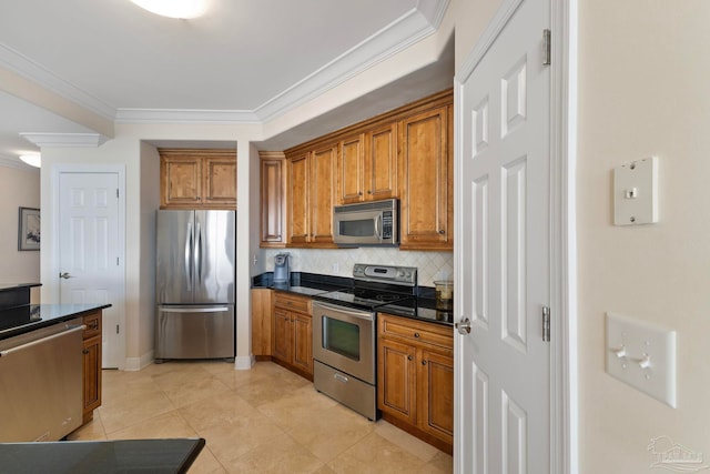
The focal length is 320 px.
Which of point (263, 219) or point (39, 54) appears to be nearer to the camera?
point (39, 54)

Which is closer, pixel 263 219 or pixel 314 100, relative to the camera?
pixel 314 100

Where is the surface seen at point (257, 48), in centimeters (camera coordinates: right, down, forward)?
(-68, -132, 224)

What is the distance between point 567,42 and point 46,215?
4537 millimetres

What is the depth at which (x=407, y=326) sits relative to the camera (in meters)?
2.21

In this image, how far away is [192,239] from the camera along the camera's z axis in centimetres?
344

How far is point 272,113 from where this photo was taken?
3.19 m

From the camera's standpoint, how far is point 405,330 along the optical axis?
87.3 inches

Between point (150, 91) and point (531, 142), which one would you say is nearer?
point (531, 142)

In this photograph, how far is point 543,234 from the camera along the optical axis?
86 cm

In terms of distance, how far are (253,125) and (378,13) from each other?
1.95 metres

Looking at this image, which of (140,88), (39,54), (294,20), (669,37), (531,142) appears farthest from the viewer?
(140,88)

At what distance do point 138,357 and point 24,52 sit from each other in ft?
9.19

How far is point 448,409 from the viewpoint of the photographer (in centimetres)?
199

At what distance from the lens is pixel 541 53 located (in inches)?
33.1

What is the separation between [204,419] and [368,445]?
1280mm

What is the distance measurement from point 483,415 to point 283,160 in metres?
3.21

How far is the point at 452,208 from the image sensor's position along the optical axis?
7.34 ft

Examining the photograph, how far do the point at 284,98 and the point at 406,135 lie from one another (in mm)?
1243

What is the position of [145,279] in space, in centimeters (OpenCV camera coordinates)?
(-226, 46, 348)

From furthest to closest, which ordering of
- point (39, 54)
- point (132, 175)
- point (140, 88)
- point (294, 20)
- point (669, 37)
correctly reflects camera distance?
point (132, 175) → point (140, 88) → point (39, 54) → point (294, 20) → point (669, 37)

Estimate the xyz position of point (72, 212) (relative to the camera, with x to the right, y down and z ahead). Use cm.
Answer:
(-297, -26, 338)

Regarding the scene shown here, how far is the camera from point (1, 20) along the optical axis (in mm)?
1921
